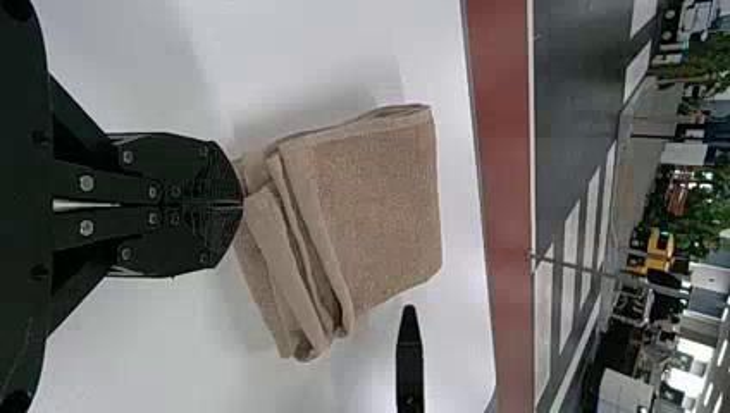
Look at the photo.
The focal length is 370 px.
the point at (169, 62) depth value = 22.4 cm
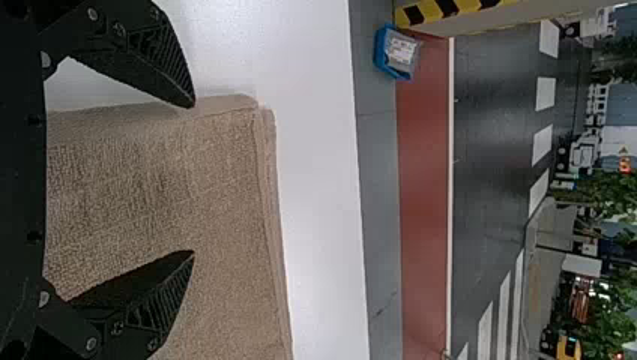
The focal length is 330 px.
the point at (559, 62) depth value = 672.9 cm
